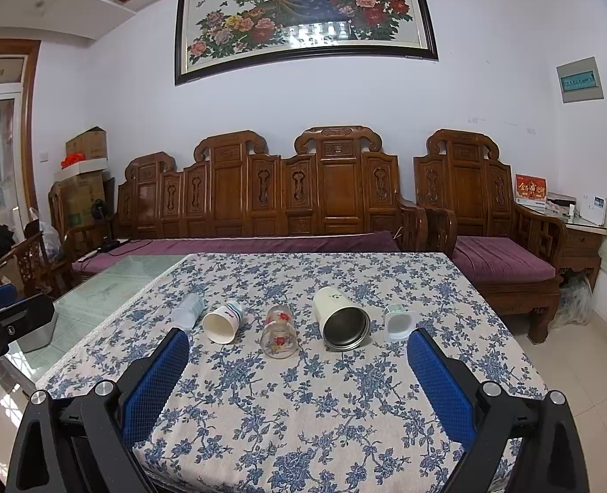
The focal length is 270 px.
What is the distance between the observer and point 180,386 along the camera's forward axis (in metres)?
0.385

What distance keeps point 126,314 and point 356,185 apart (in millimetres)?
1348

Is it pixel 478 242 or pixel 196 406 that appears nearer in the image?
pixel 196 406

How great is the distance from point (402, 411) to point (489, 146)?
1.707 m

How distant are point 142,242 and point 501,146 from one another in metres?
2.589

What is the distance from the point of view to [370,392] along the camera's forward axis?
1.207 ft

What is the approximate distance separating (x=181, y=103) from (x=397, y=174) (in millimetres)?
1576

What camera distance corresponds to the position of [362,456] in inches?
10.24

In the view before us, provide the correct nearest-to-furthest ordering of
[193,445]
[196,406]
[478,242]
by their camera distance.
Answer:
[193,445], [196,406], [478,242]

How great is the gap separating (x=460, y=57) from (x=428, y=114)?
0.537m

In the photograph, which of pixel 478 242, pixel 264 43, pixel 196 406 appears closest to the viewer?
pixel 196 406

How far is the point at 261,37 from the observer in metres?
1.401

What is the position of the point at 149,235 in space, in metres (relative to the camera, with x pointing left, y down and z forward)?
(1.165, -0.090, 1.823)

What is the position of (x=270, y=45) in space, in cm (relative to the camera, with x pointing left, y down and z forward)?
(20.9, -133.3, 141.4)

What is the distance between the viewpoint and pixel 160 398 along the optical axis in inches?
3.01

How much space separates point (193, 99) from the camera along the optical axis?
5.287 feet

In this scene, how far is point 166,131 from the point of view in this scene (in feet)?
5.611

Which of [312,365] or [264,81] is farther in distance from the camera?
[264,81]

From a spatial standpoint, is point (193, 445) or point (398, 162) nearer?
point (193, 445)

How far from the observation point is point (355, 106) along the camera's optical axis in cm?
148.2

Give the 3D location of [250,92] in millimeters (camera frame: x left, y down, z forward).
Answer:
(341, -1014, 1549)

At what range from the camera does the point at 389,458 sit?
0.251 m

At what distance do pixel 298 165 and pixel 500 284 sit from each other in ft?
4.191
